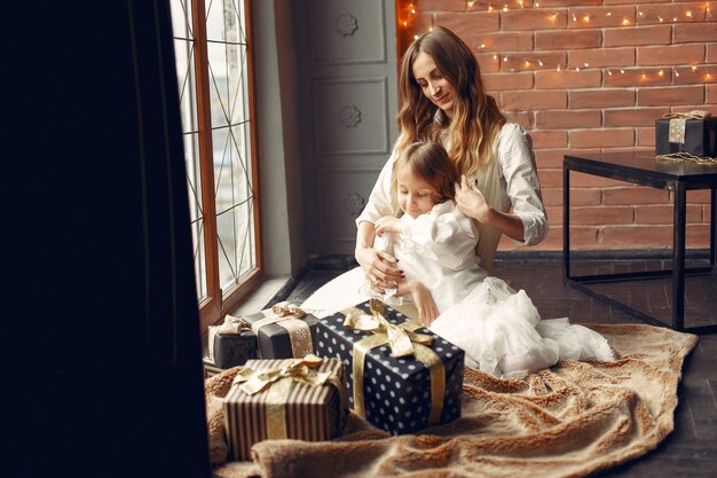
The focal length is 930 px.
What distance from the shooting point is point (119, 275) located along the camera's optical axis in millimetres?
1411

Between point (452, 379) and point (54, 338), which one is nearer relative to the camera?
point (54, 338)

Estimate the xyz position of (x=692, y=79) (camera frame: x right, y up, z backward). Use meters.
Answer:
(1.69, 0.81, -4.70)

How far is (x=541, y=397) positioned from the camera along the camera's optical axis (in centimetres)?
255

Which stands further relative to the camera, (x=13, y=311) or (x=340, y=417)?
(x=340, y=417)

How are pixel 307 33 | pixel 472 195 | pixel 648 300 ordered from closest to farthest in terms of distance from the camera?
pixel 472 195 → pixel 648 300 → pixel 307 33

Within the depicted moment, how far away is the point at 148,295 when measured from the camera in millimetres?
1450

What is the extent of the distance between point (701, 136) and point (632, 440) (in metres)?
1.70

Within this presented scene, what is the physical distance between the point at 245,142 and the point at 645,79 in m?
2.07

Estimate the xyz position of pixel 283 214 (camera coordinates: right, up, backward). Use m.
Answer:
(-0.36, 0.12, -4.44)

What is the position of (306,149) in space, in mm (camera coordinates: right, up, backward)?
(-269, 461, -4781)

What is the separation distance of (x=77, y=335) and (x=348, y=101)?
3474mm

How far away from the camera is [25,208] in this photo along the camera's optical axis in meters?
1.29

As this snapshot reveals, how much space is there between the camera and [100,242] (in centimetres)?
138

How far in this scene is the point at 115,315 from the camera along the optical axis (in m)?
1.42

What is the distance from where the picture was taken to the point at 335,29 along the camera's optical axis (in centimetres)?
467

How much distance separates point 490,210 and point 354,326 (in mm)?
648

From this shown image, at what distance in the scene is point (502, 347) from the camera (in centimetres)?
279

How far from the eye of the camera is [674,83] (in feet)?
15.5

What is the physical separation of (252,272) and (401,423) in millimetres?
2140

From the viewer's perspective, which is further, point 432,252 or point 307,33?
point 307,33

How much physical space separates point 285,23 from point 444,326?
2202mm

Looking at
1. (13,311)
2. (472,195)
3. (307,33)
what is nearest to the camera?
(13,311)
